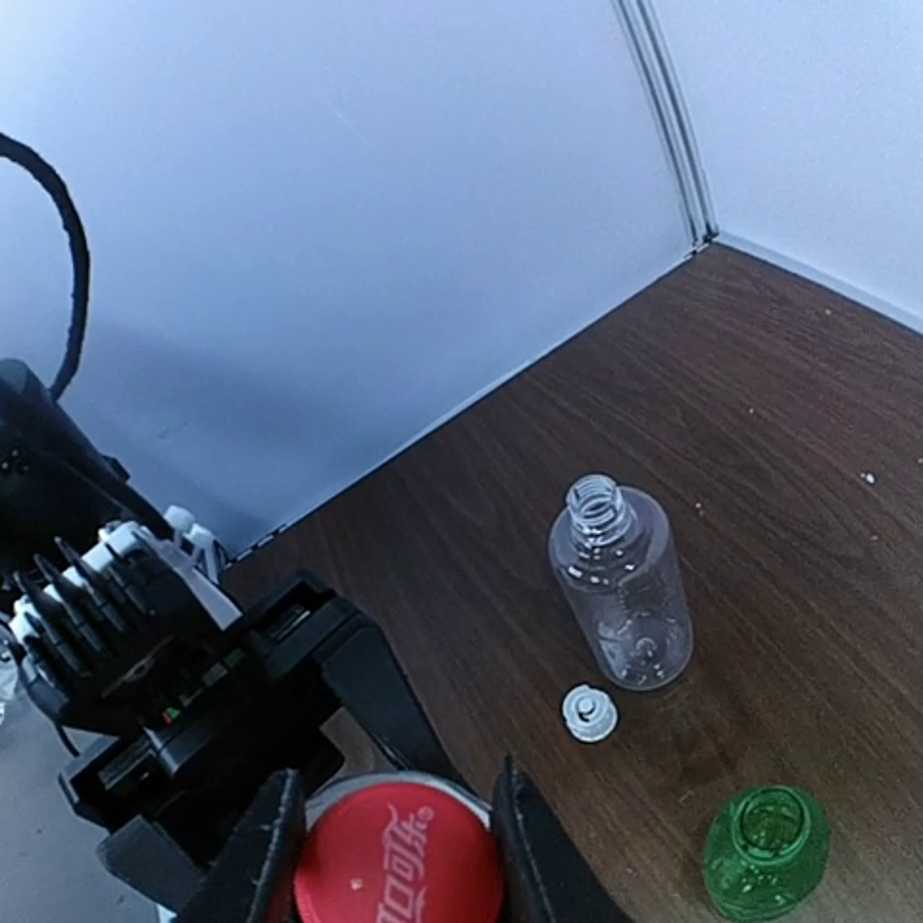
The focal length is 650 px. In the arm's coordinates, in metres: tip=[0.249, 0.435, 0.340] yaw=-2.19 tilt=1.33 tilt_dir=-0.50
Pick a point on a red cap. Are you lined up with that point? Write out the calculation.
Red cap: pixel (400, 850)
Going straight down, the gripper lands at: (396, 807)
Error right in the image ≈ 0.005 m
Error up in the image ≈ -0.011 m
Image right, in the arm's axes = (cos(yaw), sin(yaw)) = (cos(-2.19), sin(-2.19)) = (-0.580, -0.814)
Image up, in the arm's axes = (-sin(yaw), cos(yaw)) = (0.814, -0.580)
Move = error right · image right + error up · image up = 0.005 · (-0.580, -0.814) + (-0.011) · (0.814, -0.580) = (-0.012, 0.002) m
New position = tip + move = (0.249, 0.435) + (-0.012, 0.002) = (0.237, 0.437) m
Length of the move = √((-0.012)² + 0.002²) = 0.012 m
Lined up (within 0.02 m)? 0.012 < 0.02, so yes
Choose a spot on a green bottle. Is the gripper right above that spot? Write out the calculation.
Green bottle: pixel (768, 841)
Going straight down, the gripper lands at: (396, 807)
Error right in the image ≈ 0.066 m
Error up in the image ≈ 0.016 m (as if seen from straight overhead; perspective puts the point's pixel below the landing spot)
Image right, in the arm's axes = (cos(yaw), sin(yaw)) = (cos(-2.19), sin(-2.19)) = (-0.580, -0.814)
Image up, in the arm's axes = (-sin(yaw), cos(yaw)) = (0.814, -0.580)
Move = error right · image right + error up · image up = 0.066 · (-0.580, -0.814) + 0.016 · (0.814, -0.580) = (-0.025, -0.063) m
New position = tip + move = (0.249, 0.435) + (-0.025, -0.063) = (0.224, 0.372) m
Length of the move = √((-0.025)² + (-0.063)²) = 0.068 m
Lined up (within 0.02 m)? 0.068 ≥ 0.02, so no
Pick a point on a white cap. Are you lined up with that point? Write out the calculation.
White cap: pixel (589, 710)
Going straight down, the gripper lands at: (396, 807)
Error right in the image ≈ -0.007 m (as if seen from straight overhead; perspective puts the point's pixel right of the landing spot)
Error up in the image ≈ 0.158 m
Image right, in the arm's axes = (cos(yaw), sin(yaw)) = (cos(-2.19), sin(-2.19)) = (-0.580, -0.814)
Image up, in the arm's axes = (-sin(yaw), cos(yaw)) = (0.814, -0.580)
Move = error right · image right + error up · image up = -0.007 · (-0.580, -0.814) + 0.158 · (0.814, -0.580) = (0.133, -0.086) m
New position = tip + move = (0.249, 0.435) + (0.133, -0.086) = (0.382, 0.349) m
Length of the move = √(0.133² + (-0.086)²) = 0.158 m
Lined up (within 0.02 m)? 0.158 ≥ 0.02, so no
